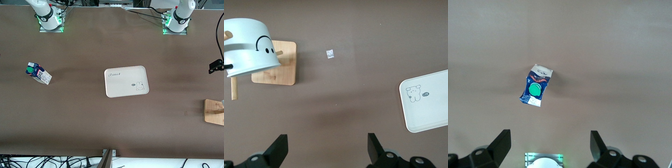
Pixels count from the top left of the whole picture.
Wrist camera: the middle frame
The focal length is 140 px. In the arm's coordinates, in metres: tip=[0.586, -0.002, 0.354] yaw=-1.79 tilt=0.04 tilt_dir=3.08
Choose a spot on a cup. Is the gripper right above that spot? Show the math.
Cup: pixel (250, 46)
Where the gripper would land: (334, 90)
Offset right in the picture: about -0.133 m
Offset up in the picture: about 0.123 m
Picture right, in the arm's axes = (cos(yaw), sin(yaw)) = (cos(-1.79), sin(-1.79)) = (-0.217, -0.976)
Picture up, in the arm's axes = (-sin(yaw), cos(yaw)) = (0.976, -0.217)
Move = offset right * picture right + offset up * picture up = -0.133 * (-0.217, -0.976) + 0.123 * (0.976, -0.217) = (0.149, 0.103) m
New position = tip + move = (0.586, -0.002) + (0.149, 0.103) = (0.735, 0.101) m
Distance to move = sqrt(0.149^2 + 0.103^2) = 0.181 m
Lined up (within 0.02 m)? 0.181 >= 0.02, so no
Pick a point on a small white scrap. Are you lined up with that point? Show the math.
Small white scrap: pixel (329, 53)
Where the gripper would land: (334, 90)
Offset right in the picture: about -0.012 m
Offset up in the picture: about 0.139 m
Picture right, in the arm's axes = (cos(yaw), sin(yaw)) = (cos(-1.79), sin(-1.79)) = (-0.217, -0.976)
Picture up, in the arm's axes = (-sin(yaw), cos(yaw)) = (0.976, -0.217)
Move = offset right * picture right + offset up * picture up = -0.012 * (-0.217, -0.976) + 0.139 * (0.976, -0.217) = (0.138, -0.018) m
New position = tip + move = (0.586, -0.002) + (0.138, -0.018) = (0.724, -0.020) m
Distance to move = sqrt(0.138^2 + (-0.018)^2) = 0.139 m
Lined up (within 0.02 m)? 0.139 >= 0.02, so no
